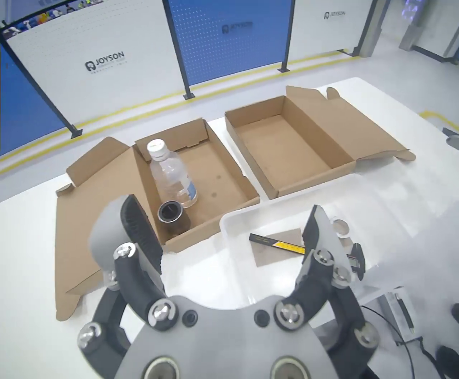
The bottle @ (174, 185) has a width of 2.5 inches.
